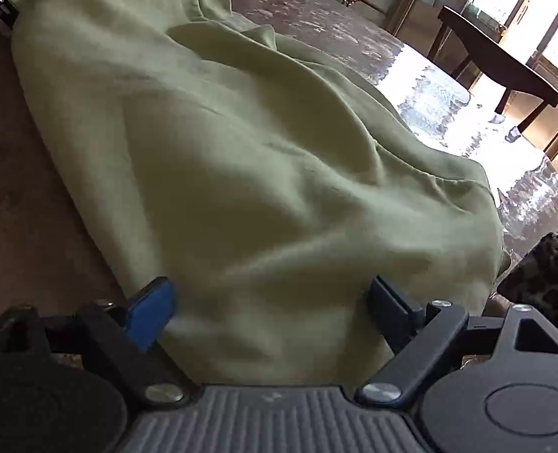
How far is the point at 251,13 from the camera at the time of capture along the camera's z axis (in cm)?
47.1

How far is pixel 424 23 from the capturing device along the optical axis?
208.5 centimetres

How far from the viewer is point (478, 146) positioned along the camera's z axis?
452mm

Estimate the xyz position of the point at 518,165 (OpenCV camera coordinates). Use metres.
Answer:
(0.364, -0.086, 0.475)

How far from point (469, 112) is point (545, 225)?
239mm

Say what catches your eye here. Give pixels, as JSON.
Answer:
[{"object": "garment", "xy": [246, 163]}]

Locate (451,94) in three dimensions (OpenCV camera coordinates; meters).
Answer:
(0.297, -0.220, 0.560)

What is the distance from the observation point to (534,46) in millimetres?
1693

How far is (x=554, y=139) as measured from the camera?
1.703m

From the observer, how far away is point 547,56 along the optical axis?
164.3cm

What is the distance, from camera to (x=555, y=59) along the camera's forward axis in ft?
5.281

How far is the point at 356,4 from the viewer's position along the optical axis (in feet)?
7.610
